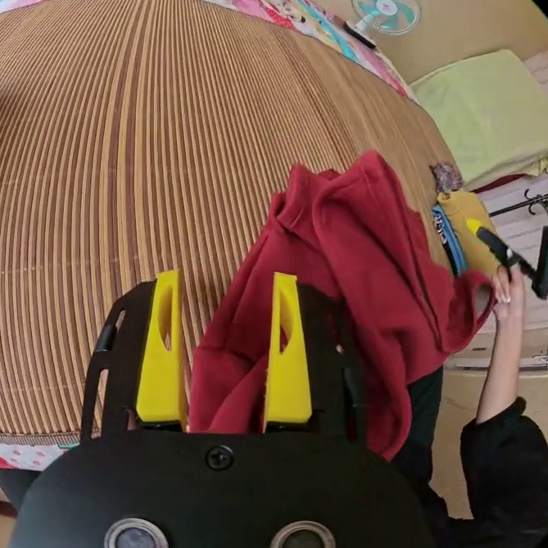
Checking: how far is the surface at (157,224) from the surface at (242,197)? Tell me briefly.
The distance of the surface at (157,224) from the surface at (242,197) is about 0.094 meters.
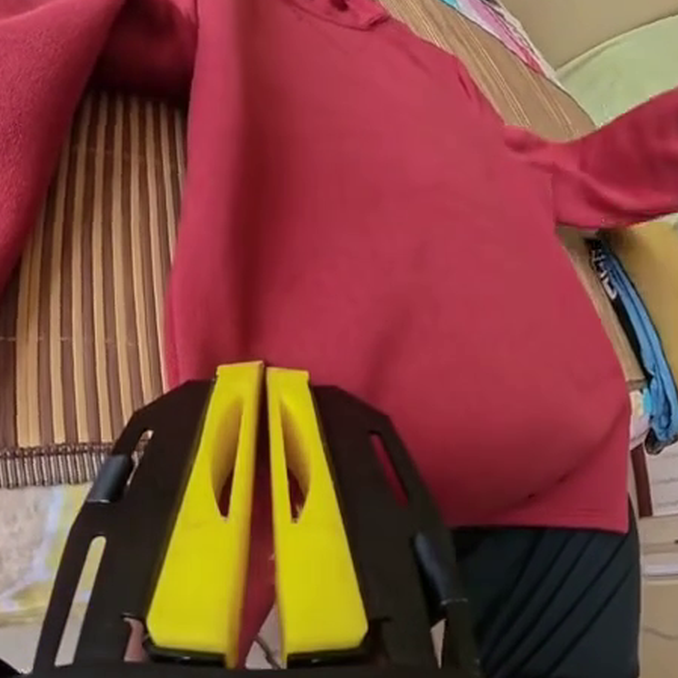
Checking: how far is the surface at (115,289) from the surface at (200,154)? Tell me briefly.
The distance of the surface at (115,289) from the surface at (200,154) is about 0.070 meters.
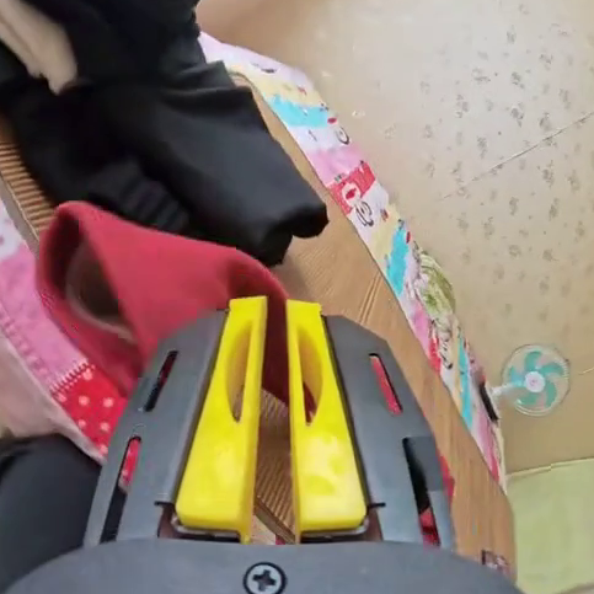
Checking: how far is the surface at (443,59) from the surface at (451,435)? Tell me briefly.
The distance of the surface at (443,59) from the surface at (451,435) is about 1.515 meters.
